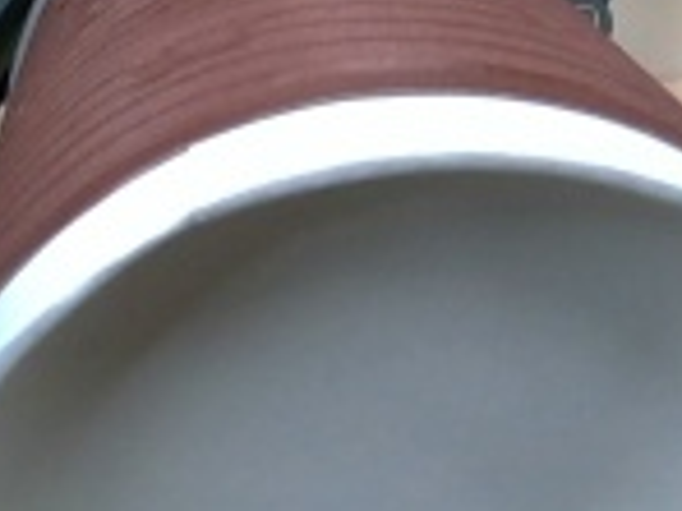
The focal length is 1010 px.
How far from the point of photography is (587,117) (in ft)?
0.187

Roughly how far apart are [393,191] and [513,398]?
17 mm

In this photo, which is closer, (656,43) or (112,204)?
(112,204)

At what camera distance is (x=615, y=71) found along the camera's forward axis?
0.068 m

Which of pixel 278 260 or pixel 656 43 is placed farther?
pixel 656 43

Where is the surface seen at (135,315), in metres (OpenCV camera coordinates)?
(-0.012, 0.004, 0.060)

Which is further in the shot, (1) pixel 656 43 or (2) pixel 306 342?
(1) pixel 656 43

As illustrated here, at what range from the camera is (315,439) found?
0.065 meters

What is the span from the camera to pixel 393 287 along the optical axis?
0.061m

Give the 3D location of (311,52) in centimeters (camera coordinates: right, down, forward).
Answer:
(-0.2, -1.2, 6.2)

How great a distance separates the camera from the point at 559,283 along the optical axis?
6.2cm

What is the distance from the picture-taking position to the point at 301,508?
0.067 metres

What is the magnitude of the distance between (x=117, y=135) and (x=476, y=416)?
2.9cm

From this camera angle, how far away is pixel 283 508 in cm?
6.7

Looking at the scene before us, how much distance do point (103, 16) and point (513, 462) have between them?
0.159 ft

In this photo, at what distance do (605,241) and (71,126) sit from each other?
0.116 feet

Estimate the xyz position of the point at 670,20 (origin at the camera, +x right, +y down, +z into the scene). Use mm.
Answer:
(111, -80, 354)

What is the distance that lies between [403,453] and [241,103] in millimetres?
25

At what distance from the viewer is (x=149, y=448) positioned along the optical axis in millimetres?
64

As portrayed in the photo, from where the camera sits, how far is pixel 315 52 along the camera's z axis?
0.202 ft
